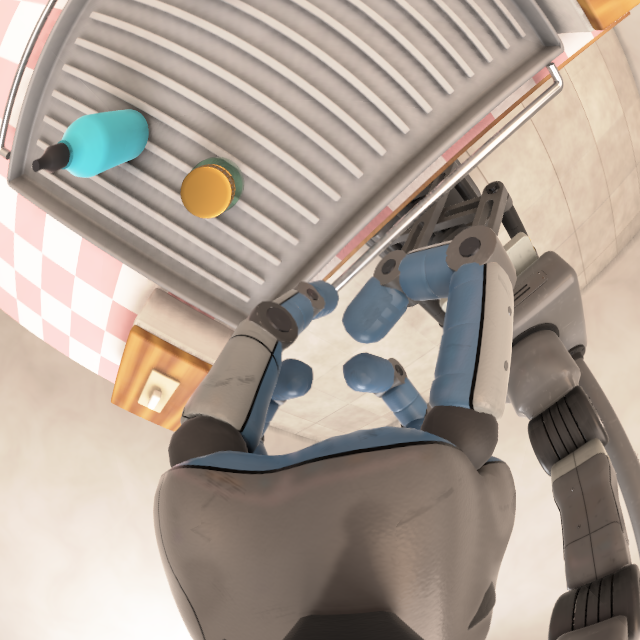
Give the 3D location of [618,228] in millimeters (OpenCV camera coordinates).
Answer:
(2076, -637, 1066)

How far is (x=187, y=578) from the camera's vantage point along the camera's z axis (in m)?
0.03

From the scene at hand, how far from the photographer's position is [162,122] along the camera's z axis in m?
0.27

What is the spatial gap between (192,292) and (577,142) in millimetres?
1793

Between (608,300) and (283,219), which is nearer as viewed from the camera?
(283,219)

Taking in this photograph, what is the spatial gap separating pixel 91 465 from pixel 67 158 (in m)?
1.76

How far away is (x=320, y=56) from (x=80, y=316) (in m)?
0.67

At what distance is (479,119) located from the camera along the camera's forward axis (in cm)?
24.9

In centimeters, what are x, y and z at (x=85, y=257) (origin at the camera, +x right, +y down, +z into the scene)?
(-43.8, -11.7, 38.5)

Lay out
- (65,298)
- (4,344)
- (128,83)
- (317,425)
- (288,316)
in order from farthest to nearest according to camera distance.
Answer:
(317,425)
(4,344)
(65,298)
(128,83)
(288,316)

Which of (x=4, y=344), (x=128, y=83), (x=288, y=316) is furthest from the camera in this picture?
(x=4, y=344)

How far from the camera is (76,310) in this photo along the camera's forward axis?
0.46 meters

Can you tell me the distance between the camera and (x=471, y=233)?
60 millimetres

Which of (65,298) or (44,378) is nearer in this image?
(65,298)

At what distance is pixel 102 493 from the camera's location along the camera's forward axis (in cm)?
104.1

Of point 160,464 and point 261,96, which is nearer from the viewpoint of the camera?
point 261,96

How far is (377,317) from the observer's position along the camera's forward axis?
0.272ft

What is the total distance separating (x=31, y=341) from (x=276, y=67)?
2139mm

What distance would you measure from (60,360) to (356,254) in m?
1.98

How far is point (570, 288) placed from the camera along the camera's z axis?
29.4 centimetres

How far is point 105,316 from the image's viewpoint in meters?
0.48

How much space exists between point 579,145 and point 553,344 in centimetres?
144.7

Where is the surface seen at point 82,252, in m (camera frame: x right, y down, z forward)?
(-0.441, -0.125, 0.378)
